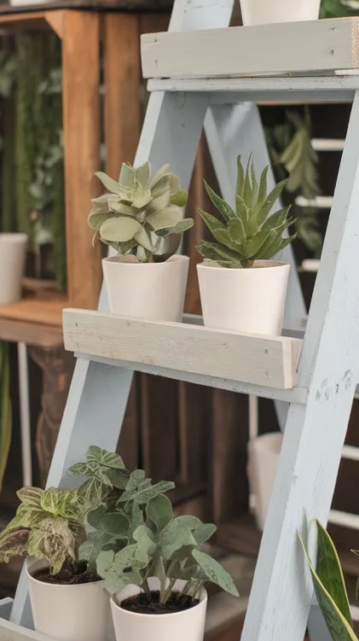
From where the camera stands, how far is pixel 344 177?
1180 millimetres

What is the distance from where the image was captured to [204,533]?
127 cm

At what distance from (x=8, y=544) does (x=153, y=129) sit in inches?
21.7

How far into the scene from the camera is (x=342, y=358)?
1208 mm

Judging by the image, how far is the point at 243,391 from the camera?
1205mm

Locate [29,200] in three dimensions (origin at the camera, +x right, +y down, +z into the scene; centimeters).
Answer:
(-31, -25, 224)

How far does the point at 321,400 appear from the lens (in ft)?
3.89

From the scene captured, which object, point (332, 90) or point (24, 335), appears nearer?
point (332, 90)

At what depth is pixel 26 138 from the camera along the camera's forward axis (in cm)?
222

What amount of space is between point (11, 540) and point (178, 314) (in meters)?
0.34

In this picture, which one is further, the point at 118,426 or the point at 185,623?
the point at 118,426

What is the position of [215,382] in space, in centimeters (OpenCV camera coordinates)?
(4, 7, 124)

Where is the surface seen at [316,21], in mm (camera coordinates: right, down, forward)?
(150, -326, 1171)

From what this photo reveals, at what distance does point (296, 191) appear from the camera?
2030mm

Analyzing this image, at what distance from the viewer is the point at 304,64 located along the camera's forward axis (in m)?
1.18

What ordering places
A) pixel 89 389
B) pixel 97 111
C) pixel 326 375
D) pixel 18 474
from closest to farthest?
1. pixel 326 375
2. pixel 89 389
3. pixel 97 111
4. pixel 18 474

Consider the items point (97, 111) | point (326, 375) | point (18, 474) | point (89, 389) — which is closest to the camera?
point (326, 375)

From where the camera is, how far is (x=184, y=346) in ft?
4.03

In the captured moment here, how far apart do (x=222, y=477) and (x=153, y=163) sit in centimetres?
84

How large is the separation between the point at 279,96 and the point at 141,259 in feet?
1.11

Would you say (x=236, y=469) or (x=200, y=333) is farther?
(x=236, y=469)

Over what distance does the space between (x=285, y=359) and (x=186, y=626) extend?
32 cm

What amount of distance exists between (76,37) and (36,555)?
0.94 metres
